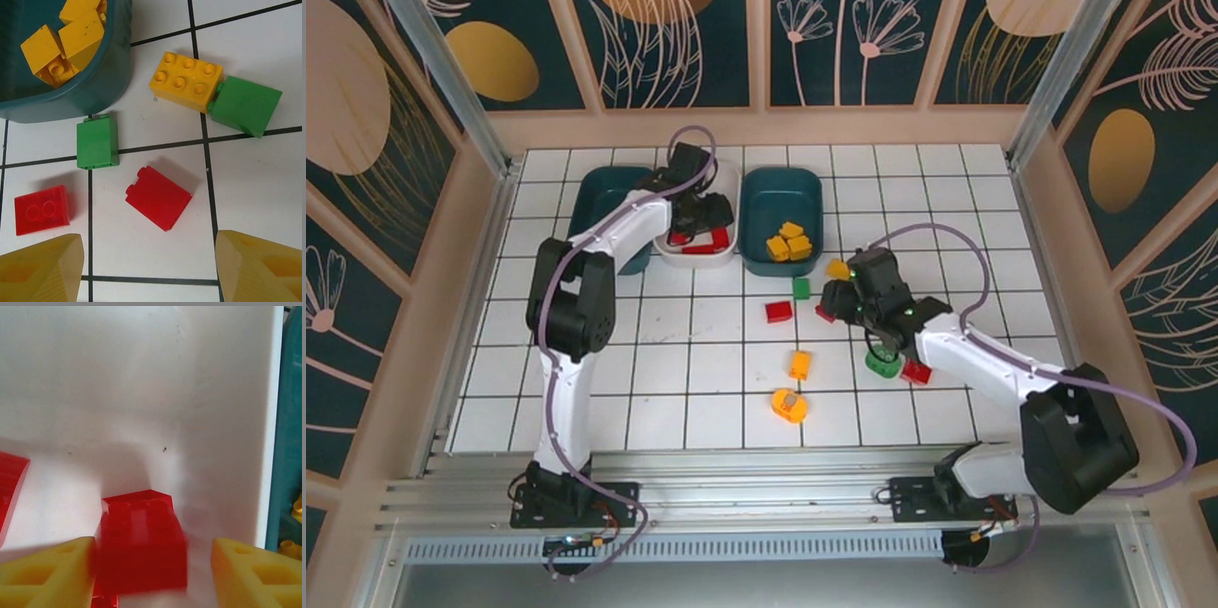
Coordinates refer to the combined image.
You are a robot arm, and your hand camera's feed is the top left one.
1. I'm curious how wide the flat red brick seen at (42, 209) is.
31mm.
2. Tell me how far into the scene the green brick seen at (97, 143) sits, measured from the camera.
202mm.
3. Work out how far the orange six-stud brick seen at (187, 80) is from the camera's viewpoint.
183mm.
